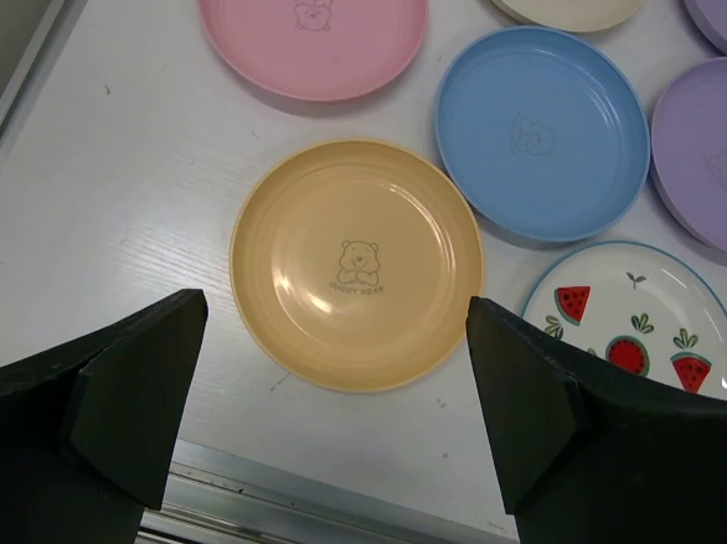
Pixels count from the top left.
Which of the two, the cream plate at [359, 265] or the pink plate at [318, 24], is closer to the gripper's fingertips right now? The cream plate
Holding the gripper in place, does the blue plate at [544, 138] have to shift left to align with it horizontally? Yep
Ignoring left and right, is the blue plate at [544, 138] up or down from the pink plate at [318, 24] in the picture? Down
Would a 200mm advance along the gripper axis leave the fingertips short of the level of the blue plate at [544, 138]? Yep
